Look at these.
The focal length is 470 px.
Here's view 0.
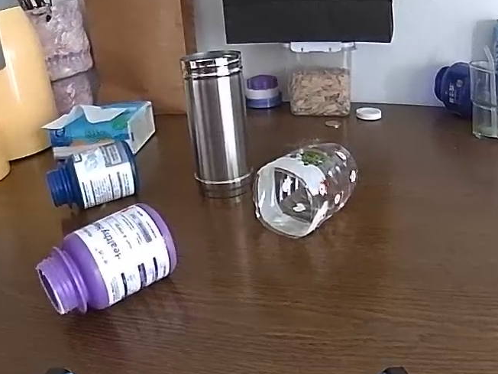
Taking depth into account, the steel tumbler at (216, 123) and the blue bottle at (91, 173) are 14 cm apart.
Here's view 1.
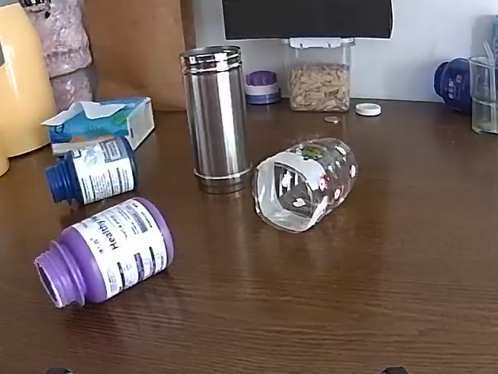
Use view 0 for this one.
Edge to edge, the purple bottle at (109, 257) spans 6 cm.
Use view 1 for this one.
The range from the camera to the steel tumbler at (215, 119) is 47 cm.
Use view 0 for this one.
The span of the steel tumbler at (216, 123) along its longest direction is 15 cm.
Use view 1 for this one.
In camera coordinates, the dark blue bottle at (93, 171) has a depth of 48 cm.
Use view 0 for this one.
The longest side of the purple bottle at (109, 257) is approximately 11 cm.
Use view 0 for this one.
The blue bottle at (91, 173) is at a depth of 48 cm.
